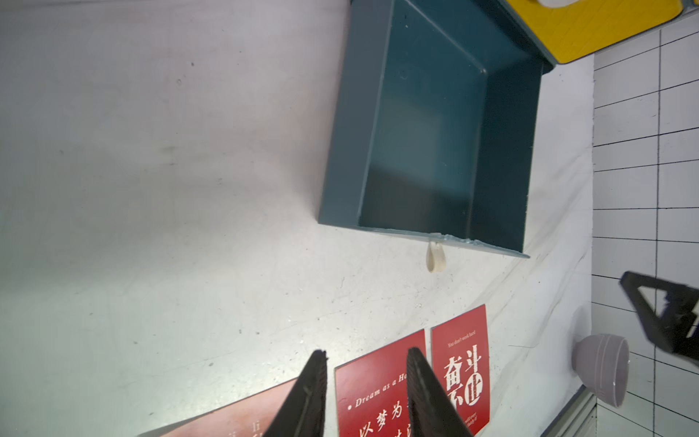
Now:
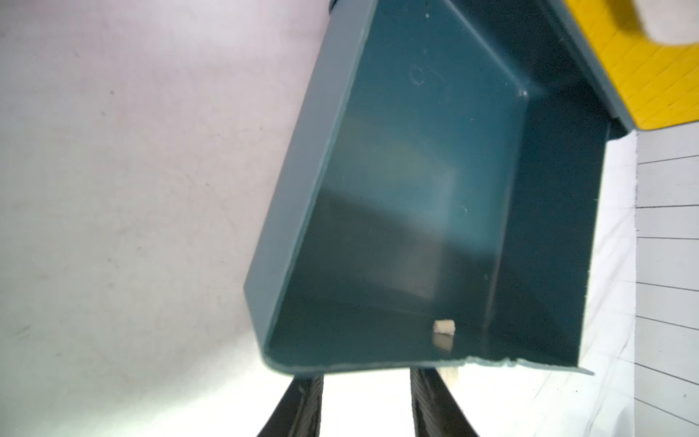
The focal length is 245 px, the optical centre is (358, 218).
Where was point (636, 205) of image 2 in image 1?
[593, 144]
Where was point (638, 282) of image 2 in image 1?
[594, 209]
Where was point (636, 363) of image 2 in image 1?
[593, 274]
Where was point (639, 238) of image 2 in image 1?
[595, 172]
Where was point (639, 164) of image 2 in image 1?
[596, 108]
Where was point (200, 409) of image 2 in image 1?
[300, 234]
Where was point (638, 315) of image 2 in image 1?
[594, 235]
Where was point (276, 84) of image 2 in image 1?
[324, 44]
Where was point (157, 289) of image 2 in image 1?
[275, 164]
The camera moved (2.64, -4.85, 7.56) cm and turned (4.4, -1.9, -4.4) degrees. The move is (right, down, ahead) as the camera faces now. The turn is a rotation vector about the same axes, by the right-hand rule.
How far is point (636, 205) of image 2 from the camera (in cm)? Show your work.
Same point in image 1: (593, 144)
Lens distortion: small
With the camera's turn undone = (593, 144) rotated by (-4.4, 1.9, 4.4) degrees = (609, 181)
Parallax in x = 609 − 636 = -27 px
Pixels from centre = 609 − 358 = 251 px
Depth = (focal length × move right − pixels from centre × move ahead) / parallax = (245 × 2.64 − 251 × 7.56) / (-27) = (646.8 − 1897.56) / (-27) = -1250.76 / (-27) = 46.3 cm
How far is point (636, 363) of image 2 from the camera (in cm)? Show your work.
Same point in image 1: (593, 274)
Lens distortion: small, but non-square pixels can throw off triangulation
Depth by eye ≈ 44.3 cm
